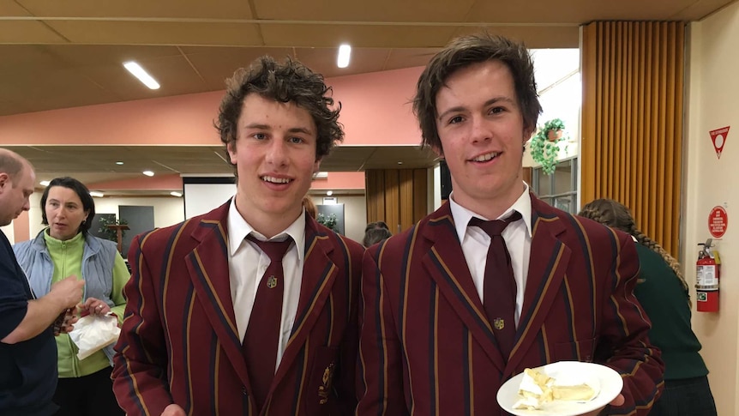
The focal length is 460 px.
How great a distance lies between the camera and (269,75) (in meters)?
1.35

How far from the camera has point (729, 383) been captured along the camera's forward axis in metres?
2.93

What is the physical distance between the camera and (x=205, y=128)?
659cm

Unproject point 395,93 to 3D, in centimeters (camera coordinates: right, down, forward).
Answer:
(39, -171, 683)

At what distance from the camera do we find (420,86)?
4.48 feet

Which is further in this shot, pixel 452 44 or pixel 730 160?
pixel 730 160

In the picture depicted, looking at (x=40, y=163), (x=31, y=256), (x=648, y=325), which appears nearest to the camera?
(x=648, y=325)

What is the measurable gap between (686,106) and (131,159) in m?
7.89

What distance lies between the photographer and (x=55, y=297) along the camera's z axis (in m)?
1.88

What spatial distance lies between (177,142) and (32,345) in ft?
17.1

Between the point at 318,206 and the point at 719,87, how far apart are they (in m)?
11.5

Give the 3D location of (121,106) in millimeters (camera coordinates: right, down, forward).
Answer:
(-3525, -1437, 6484)

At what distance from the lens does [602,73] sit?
333 centimetres

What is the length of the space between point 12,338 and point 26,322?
2.6 inches

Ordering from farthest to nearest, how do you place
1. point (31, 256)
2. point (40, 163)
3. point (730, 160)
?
point (40, 163) > point (730, 160) > point (31, 256)

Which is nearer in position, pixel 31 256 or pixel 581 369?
pixel 581 369

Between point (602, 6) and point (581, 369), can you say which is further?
point (602, 6)

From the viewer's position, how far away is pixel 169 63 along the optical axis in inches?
207

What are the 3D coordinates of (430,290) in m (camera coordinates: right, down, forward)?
(0.16, 0.21, 1.18)

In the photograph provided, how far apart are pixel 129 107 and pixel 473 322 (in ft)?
22.1

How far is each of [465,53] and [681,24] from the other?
2.97 m

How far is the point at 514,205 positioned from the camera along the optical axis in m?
1.22

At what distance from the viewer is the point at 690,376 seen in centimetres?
210
